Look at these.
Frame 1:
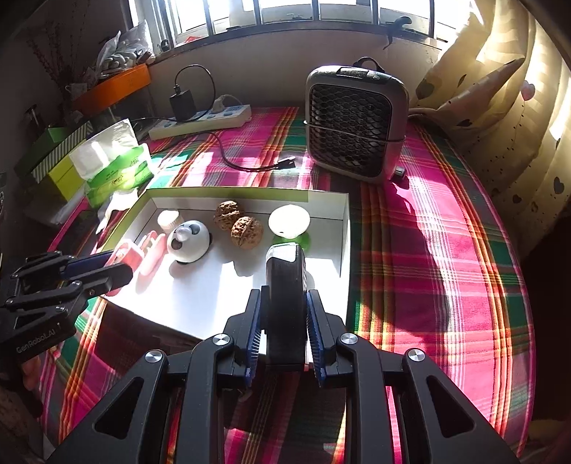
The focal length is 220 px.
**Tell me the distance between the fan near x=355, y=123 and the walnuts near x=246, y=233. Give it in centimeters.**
15.8

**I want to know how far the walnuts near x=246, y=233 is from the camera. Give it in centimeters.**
19.6

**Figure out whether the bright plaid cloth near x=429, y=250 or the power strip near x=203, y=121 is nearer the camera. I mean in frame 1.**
bright plaid cloth

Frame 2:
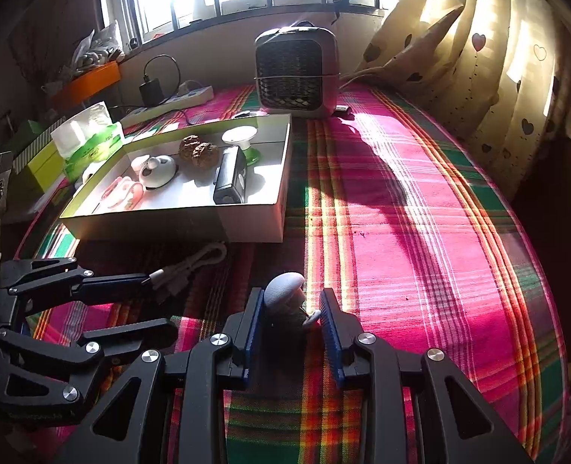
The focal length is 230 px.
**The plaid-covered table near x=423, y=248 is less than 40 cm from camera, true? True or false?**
true

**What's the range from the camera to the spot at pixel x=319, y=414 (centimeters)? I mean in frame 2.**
8.6

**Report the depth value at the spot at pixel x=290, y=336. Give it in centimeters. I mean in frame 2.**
11.7

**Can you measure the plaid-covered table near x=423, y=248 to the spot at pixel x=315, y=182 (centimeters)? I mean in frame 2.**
10.6

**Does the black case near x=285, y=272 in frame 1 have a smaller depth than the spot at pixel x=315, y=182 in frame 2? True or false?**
true

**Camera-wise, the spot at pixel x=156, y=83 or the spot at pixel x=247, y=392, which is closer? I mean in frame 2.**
spot at pixel x=247, y=392

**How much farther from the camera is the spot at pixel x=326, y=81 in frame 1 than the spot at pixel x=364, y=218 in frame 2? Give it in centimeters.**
2.7

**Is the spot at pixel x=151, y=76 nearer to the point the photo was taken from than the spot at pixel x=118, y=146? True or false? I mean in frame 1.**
false

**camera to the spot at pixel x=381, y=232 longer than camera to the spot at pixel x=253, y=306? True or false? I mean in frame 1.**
true

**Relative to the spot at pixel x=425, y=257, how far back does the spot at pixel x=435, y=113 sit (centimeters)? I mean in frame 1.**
14.0

